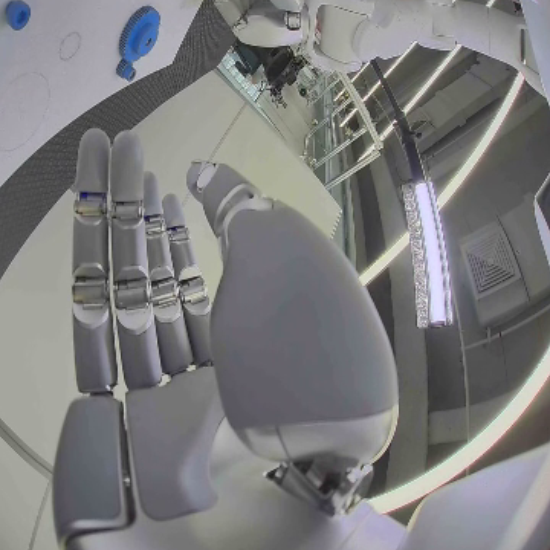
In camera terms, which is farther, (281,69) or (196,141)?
(281,69)

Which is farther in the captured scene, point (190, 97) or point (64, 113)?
point (190, 97)

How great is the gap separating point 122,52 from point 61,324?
3.259 feet

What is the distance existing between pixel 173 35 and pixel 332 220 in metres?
1.369

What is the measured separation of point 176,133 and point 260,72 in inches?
48.39

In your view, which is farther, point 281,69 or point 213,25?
point 281,69

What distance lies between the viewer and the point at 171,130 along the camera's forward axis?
98.3 centimetres

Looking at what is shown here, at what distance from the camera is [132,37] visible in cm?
12.5

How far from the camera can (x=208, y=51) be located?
0.412 meters

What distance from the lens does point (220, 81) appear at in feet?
3.530

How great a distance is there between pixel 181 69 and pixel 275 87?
5.567 feet

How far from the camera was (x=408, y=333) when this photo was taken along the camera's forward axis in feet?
6.953

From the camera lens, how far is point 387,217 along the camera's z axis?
2509 mm

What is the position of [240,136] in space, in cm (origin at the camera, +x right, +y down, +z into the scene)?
(-19.8, -69.6, 117.2)

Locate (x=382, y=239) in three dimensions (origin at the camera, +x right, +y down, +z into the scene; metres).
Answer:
(1.385, -0.328, 2.491)

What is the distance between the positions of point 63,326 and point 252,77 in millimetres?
2217

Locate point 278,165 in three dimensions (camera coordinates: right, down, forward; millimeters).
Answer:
(38, -560, 1267)

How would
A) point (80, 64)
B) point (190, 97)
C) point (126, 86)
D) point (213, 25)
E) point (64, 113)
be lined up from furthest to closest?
1. point (190, 97)
2. point (213, 25)
3. point (126, 86)
4. point (64, 113)
5. point (80, 64)

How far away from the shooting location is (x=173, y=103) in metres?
0.946

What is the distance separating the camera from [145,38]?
0.461ft

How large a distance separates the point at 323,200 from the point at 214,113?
86.9 cm

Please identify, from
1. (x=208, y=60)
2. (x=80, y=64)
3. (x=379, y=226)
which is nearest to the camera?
(x=80, y=64)

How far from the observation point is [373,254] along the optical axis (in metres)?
2.536
